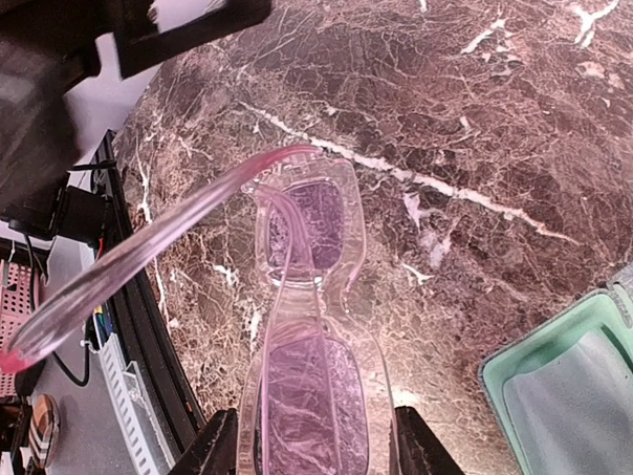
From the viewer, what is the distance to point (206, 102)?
1.110 ft

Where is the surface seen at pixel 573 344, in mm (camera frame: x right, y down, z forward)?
(104, 42, 115)

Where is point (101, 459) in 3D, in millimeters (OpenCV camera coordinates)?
(-241, 248, 298)

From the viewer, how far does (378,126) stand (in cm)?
21.1

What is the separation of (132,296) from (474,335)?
31.0cm

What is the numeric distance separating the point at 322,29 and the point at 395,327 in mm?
242

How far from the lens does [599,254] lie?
125mm

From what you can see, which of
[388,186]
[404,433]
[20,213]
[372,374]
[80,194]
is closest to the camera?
[404,433]

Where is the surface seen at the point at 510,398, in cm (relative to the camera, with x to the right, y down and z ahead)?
(8.1, 6.6, 12.4)

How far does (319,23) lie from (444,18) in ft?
0.380

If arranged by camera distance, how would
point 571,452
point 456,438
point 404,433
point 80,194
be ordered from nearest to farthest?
point 404,433 < point 571,452 < point 456,438 < point 80,194

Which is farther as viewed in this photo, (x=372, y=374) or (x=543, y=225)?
(x=372, y=374)

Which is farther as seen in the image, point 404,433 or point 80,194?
point 80,194

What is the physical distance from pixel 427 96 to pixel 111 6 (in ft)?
0.562

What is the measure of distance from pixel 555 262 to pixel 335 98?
0.175 metres

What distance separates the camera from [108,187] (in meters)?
0.420

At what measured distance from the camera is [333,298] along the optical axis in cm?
19.6

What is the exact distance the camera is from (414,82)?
203 millimetres

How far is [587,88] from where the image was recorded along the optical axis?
0.461 ft

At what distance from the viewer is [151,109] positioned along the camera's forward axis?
16.72 inches

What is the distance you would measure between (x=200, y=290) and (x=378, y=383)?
0.157 meters

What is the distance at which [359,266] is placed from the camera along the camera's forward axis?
193 mm
